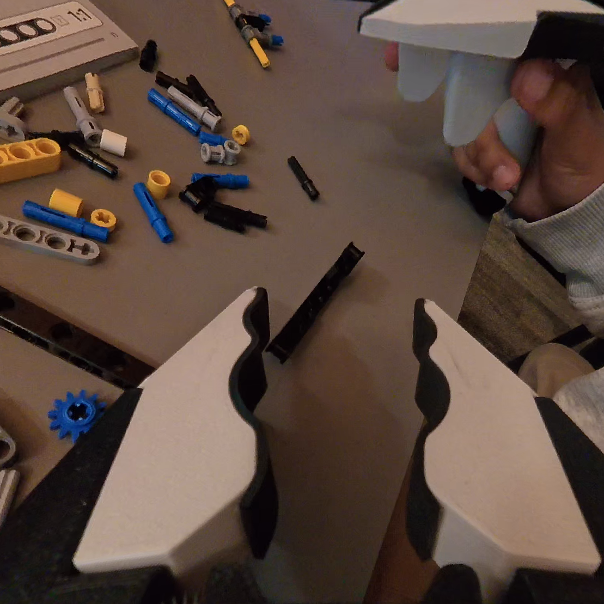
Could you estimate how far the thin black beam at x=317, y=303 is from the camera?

7.1 in.

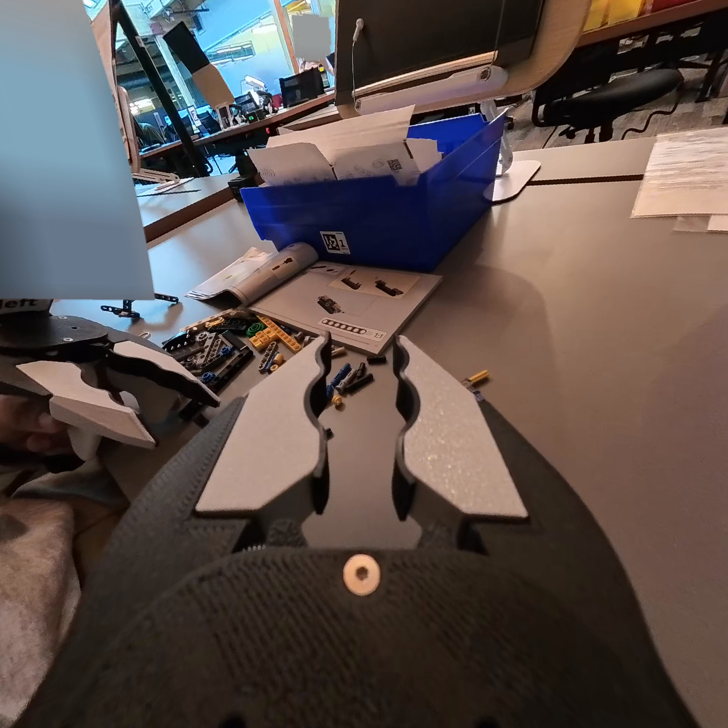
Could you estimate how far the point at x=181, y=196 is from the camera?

38.0 in.

